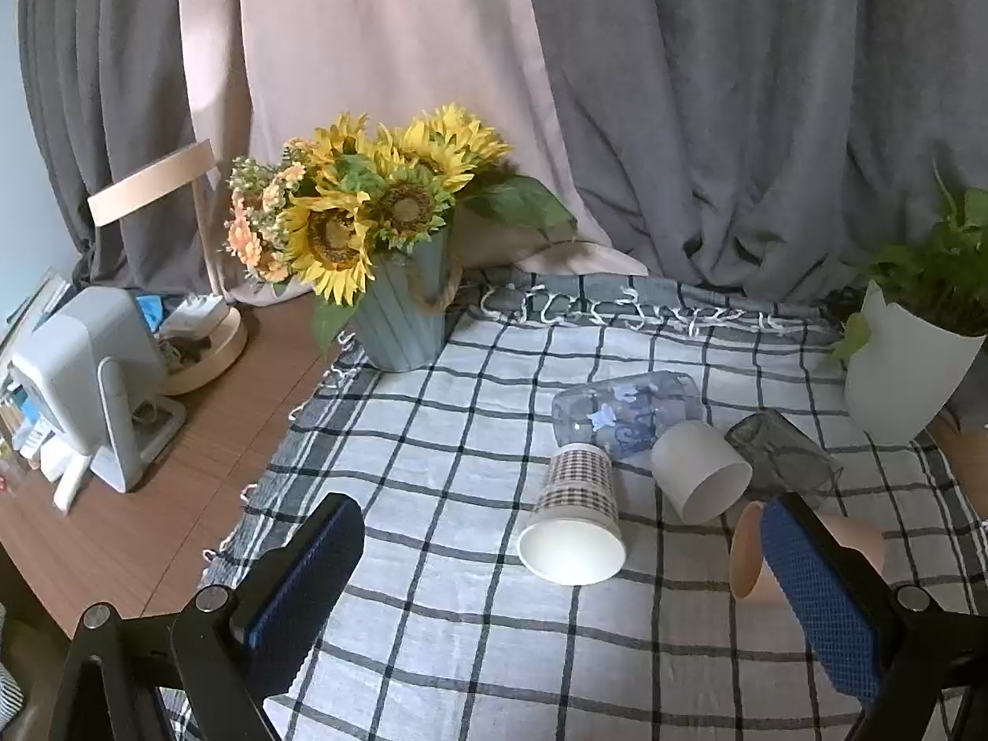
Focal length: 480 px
From the blue flower pot at <394, 324>, how far is the paper cup at <700, 473>, in millimetres?
Answer: approximately 326 mm
How wide do my fingers need to spread to hold the paper cup at <700, 473>, in millimetres?
Answer: approximately 61 mm
For this image, determine the depth of the paper cup at <700, 473>. Give it in millimetres.
Answer: approximately 338 mm
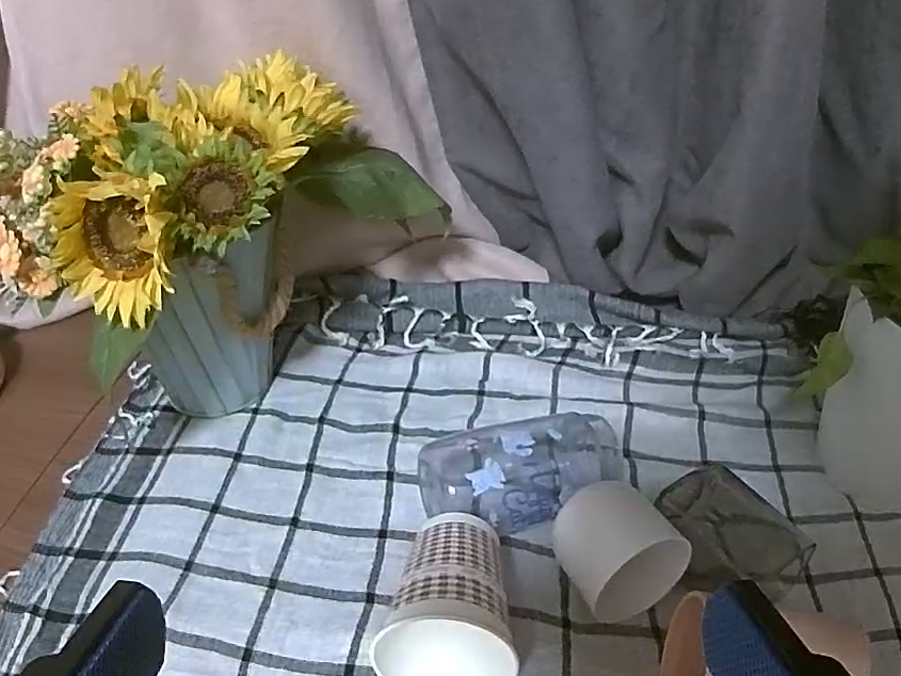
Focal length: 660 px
For this image, determine the depth of the paper cup at <614, 544>. Give it in millimetres.
Answer: approximately 341 mm
